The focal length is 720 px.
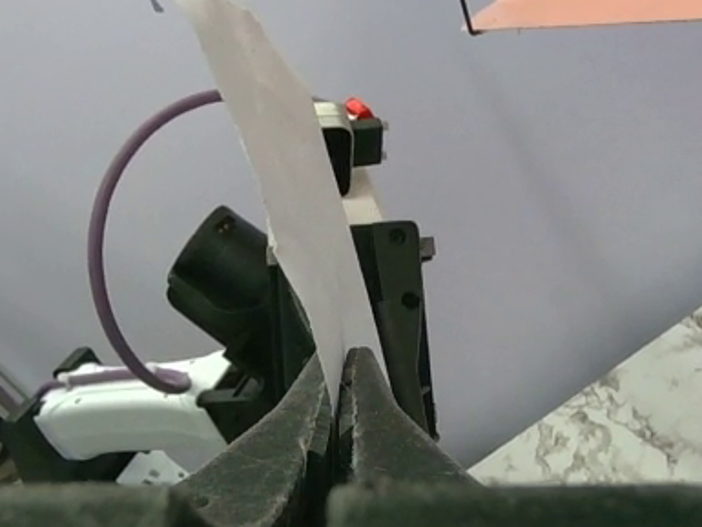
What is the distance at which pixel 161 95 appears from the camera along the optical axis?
75.4cm

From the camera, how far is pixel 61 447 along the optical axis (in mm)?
571

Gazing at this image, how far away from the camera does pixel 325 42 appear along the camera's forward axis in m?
0.75

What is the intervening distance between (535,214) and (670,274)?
184 mm

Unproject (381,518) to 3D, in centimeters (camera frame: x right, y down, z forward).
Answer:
(0.1, 1.1, 3.2)

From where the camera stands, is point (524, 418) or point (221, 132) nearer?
point (221, 132)

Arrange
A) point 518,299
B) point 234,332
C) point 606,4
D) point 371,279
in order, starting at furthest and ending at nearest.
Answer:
point 518,299 > point 234,332 > point 371,279 > point 606,4

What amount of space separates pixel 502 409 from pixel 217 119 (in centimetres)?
47.9

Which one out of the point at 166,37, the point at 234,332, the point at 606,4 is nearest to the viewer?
the point at 606,4

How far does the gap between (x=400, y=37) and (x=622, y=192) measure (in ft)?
1.00

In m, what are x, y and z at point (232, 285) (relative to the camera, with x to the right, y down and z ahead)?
(-0.065, 0.012, 0.397)

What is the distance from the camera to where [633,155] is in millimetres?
790

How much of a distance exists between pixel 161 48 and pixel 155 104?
0.06 m

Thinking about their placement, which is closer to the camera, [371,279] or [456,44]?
[371,279]

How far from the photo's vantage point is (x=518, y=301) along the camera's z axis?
0.83m

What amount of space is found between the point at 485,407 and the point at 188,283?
22.01 inches

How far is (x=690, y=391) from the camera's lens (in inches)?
27.71

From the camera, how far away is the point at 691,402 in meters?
0.69

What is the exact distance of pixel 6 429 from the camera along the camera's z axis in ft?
1.90

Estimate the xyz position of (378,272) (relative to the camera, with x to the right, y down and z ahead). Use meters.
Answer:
(0.012, 0.004, 0.308)

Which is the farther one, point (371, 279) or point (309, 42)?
point (309, 42)

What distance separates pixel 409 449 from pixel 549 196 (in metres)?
0.75

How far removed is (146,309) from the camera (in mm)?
813
